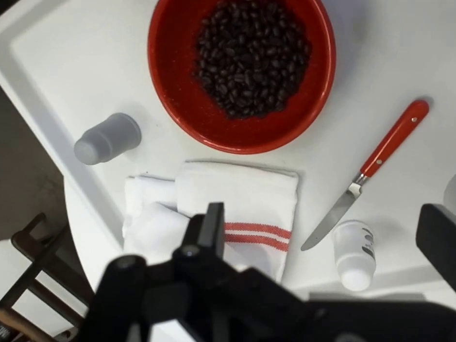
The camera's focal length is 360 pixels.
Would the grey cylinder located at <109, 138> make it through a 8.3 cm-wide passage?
Yes.
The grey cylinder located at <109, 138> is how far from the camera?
It's roughly 38.4 cm from the lens.
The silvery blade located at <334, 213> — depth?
40.2 cm, roughly.
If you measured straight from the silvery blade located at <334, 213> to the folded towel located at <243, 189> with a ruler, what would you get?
Approximately 10.7 cm.
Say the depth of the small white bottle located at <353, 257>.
Maybe 36.4 cm.
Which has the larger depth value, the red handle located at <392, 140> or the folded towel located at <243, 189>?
The folded towel is farther.
